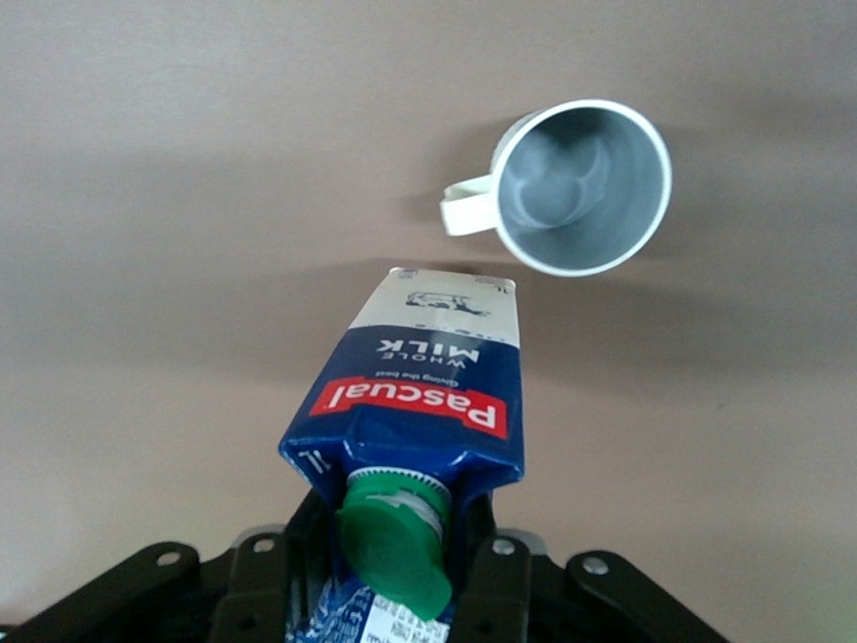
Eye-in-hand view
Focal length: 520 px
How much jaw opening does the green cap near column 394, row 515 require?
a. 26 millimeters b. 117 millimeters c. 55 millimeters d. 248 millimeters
a. 26 millimeters
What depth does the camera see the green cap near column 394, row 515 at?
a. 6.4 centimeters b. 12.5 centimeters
b. 12.5 centimeters
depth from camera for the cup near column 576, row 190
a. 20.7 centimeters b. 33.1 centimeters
b. 33.1 centimeters
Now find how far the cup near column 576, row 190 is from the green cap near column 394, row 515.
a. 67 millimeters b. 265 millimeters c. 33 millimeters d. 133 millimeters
b. 265 millimeters
